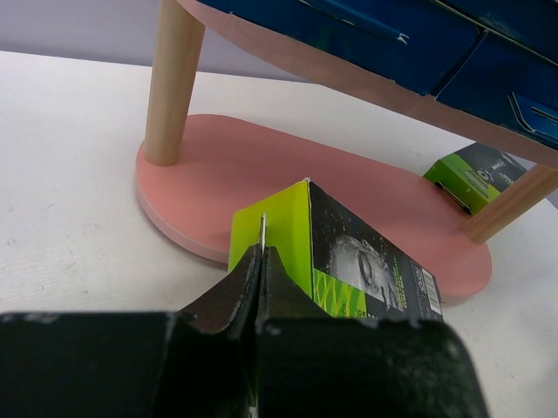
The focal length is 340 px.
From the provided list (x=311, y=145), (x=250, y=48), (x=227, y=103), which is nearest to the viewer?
(x=250, y=48)

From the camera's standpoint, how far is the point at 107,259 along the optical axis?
258 mm

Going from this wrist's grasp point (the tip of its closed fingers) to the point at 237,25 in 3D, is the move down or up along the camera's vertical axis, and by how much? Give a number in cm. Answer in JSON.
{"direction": "up", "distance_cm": 9.6}

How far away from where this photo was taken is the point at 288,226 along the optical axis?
0.161 metres

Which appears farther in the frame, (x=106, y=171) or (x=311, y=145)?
(x=311, y=145)

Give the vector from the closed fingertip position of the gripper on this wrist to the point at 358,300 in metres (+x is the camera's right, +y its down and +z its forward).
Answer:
(0.044, 0.025, 0.012)

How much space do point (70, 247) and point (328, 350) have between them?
0.894 feet

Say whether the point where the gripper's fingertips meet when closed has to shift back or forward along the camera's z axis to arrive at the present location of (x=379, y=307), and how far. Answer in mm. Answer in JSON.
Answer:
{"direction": "forward", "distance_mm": 27}

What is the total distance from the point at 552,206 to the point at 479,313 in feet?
1.259

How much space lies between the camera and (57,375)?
3.0 cm

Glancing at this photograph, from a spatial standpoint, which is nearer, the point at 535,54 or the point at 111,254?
the point at 535,54

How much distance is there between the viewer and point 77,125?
1.075 ft

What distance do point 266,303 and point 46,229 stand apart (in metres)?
0.241

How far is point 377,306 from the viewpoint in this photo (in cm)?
17.4

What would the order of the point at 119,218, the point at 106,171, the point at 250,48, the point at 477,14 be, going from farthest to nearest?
the point at 106,171 → the point at 119,218 → the point at 250,48 → the point at 477,14

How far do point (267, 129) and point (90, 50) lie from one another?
0.762ft

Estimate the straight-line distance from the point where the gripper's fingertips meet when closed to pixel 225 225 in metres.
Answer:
0.138

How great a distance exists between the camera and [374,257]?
0.644 ft

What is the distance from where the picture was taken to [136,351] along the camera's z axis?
31 mm

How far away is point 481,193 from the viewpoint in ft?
1.395

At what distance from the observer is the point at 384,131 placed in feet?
1.819

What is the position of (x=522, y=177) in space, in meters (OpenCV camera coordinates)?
(0.250, -0.036, 0.345)

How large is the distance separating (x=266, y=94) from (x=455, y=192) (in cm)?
28.9

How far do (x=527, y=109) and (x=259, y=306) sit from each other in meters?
0.154

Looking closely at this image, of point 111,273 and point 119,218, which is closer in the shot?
point 111,273

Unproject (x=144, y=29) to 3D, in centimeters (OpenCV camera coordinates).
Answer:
(-15.9, -22.0, 40.6)

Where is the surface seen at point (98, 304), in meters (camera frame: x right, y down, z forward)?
(-0.124, 0.063, 0.235)
